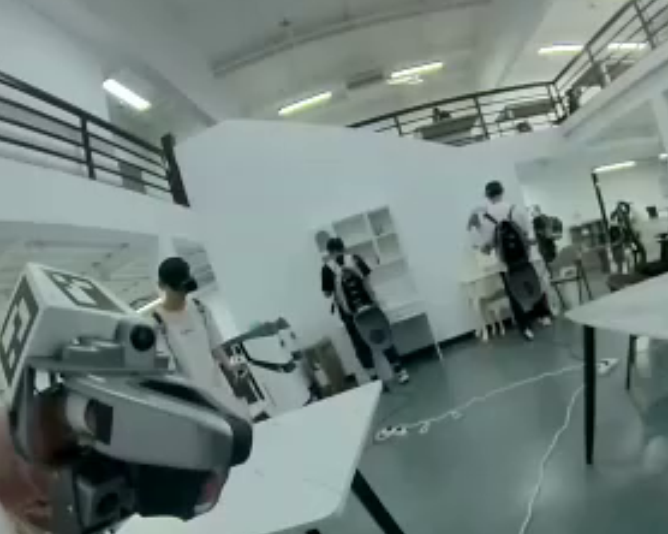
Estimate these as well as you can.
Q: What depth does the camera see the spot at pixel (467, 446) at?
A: Roughly 176.6 cm.
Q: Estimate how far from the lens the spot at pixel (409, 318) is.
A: 400.5 cm.
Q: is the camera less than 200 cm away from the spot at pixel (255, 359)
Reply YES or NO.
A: NO
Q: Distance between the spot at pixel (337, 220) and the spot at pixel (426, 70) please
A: The distance is about 526.3 cm.
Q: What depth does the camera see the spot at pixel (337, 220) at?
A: Depth: 433.9 cm.
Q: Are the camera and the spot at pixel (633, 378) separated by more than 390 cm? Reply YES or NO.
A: NO
